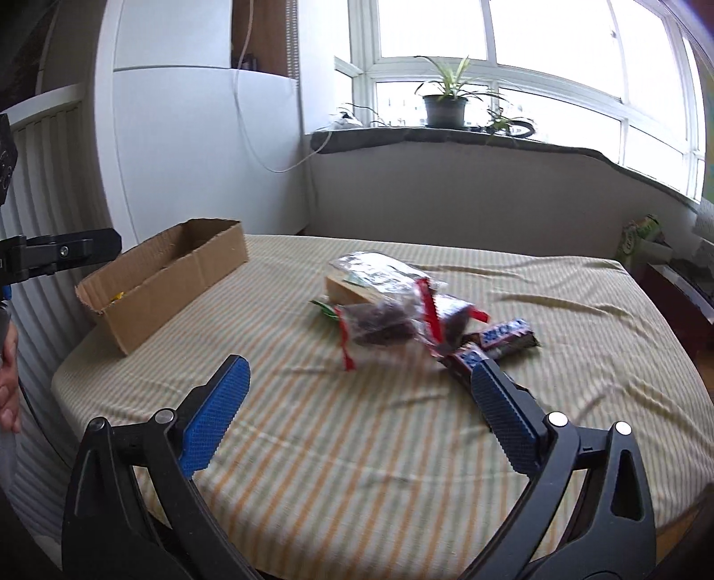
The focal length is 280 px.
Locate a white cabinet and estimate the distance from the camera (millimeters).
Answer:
[197, 147], 437 millimeters

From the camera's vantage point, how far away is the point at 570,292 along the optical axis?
280 mm

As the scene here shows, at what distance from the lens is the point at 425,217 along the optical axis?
789mm

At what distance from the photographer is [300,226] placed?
0.89 meters

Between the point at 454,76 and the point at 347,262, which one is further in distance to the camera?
the point at 454,76

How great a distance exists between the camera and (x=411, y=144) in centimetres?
70.2

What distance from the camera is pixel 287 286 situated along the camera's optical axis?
1.097 ft

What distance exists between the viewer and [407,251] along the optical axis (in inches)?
15.71

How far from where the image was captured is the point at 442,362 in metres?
0.20

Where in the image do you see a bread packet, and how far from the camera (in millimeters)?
[371,275], 276 millimeters

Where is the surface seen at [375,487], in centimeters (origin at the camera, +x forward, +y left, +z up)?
(12.8, -1.0, -12.0)

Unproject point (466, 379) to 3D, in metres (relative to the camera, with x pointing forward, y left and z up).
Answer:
(0.182, -0.079, -0.071)

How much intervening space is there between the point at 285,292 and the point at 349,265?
0.288 ft

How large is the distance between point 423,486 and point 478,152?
2.518ft

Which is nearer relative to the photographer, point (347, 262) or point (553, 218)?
point (347, 262)

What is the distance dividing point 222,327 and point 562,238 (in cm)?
89.0

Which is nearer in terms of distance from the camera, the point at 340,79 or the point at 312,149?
the point at 312,149

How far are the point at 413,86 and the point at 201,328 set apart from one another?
1.55 m

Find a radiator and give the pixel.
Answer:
(49, 179)

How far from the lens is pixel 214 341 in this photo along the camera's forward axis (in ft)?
0.80
